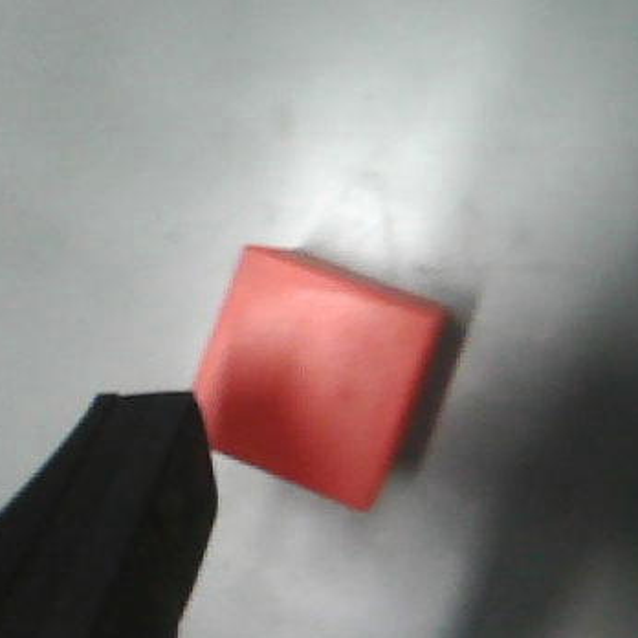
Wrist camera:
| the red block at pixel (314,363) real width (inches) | 1.5 |
